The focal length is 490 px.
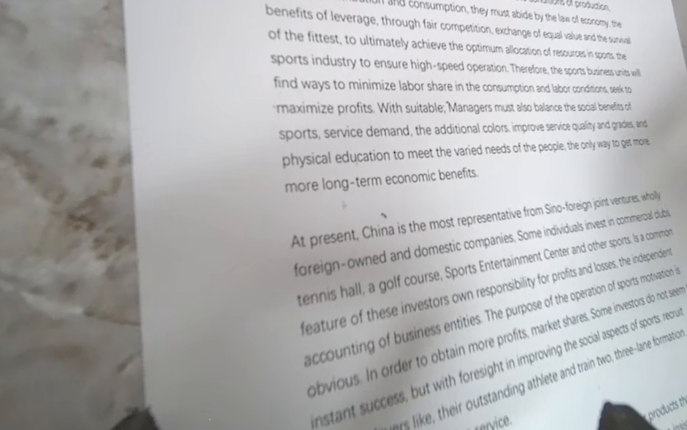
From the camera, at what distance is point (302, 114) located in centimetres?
12.5

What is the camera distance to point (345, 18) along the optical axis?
134 mm

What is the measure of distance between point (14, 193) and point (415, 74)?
0.101 meters

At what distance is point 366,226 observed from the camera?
12.8 centimetres

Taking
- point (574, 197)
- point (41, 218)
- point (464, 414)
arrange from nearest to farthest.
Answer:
point (41, 218)
point (464, 414)
point (574, 197)

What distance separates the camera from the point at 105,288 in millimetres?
104

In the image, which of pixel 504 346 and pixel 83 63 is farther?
pixel 504 346

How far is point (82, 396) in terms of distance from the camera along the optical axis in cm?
10.1

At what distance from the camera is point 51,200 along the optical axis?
103 millimetres

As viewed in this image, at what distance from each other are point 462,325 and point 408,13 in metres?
0.086

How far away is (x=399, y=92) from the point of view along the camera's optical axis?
13.7cm

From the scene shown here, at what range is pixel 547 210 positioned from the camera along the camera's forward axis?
0.152 m

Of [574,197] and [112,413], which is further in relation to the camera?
[574,197]

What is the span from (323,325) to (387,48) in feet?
0.241

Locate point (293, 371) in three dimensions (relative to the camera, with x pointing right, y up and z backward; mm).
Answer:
(-11, -33, -116)

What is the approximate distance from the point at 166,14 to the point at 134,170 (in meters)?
0.036

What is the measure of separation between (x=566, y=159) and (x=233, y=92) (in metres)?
0.110

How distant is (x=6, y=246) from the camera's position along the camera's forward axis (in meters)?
0.099

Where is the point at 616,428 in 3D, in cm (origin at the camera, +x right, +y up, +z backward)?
(4.8, -3.5, -8.7)

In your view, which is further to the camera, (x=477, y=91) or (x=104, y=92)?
(x=477, y=91)

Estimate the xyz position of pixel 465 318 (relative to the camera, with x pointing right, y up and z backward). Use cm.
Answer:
(3.4, -2.6, -13.5)

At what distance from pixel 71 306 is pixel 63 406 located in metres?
0.017

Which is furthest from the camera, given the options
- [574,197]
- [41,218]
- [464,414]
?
[574,197]
